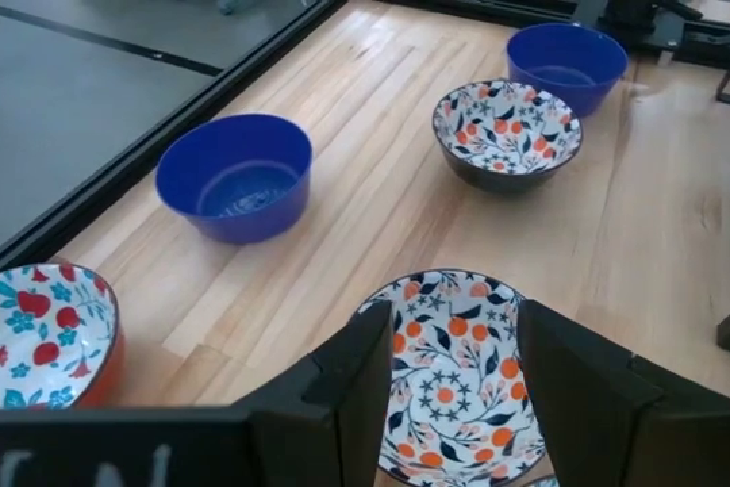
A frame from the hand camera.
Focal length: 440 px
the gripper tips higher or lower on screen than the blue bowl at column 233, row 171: Lower
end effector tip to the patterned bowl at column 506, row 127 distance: 32 cm
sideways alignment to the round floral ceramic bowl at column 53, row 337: Left: 25 cm
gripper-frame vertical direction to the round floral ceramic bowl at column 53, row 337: Down
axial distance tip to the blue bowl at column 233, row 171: 29 cm
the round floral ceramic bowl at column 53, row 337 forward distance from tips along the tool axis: 15 cm
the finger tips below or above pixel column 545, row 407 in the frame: Above
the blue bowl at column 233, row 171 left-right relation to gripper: Left
